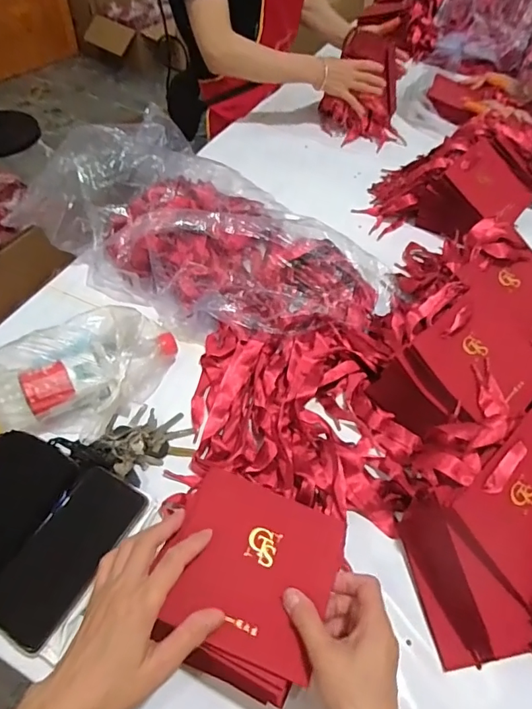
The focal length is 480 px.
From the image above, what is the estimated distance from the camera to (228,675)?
0.375 metres

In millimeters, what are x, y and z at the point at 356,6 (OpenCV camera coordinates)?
(274, -1057, 1451)

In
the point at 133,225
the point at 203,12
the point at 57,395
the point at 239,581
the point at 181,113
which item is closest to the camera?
the point at 239,581

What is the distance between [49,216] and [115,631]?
1.995 feet

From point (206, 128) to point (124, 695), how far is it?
1088 millimetres

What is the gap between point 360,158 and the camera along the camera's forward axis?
961 mm

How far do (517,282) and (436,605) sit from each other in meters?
0.407

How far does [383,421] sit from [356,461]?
0.215ft

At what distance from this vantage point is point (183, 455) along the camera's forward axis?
1.870 feet

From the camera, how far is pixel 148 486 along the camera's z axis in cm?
54.6

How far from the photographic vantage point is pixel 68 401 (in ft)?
1.852

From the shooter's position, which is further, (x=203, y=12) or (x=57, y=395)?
(x=203, y=12)

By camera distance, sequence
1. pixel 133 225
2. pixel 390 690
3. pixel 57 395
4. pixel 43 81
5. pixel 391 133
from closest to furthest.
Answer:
pixel 390 690, pixel 57 395, pixel 133 225, pixel 391 133, pixel 43 81

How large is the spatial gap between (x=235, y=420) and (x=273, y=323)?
0.147 metres

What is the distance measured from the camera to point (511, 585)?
434 millimetres

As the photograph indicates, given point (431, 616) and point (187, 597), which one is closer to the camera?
point (187, 597)

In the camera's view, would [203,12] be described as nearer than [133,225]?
No

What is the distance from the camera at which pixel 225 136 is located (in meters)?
0.969

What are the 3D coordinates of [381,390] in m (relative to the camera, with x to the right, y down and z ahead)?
(0.143, 0.045, 0.594)

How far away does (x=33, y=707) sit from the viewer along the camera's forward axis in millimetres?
323

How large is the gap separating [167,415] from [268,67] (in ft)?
2.399

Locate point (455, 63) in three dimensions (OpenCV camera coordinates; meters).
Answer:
(0.477, -0.735, 1.203)

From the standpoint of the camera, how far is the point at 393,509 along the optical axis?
537mm
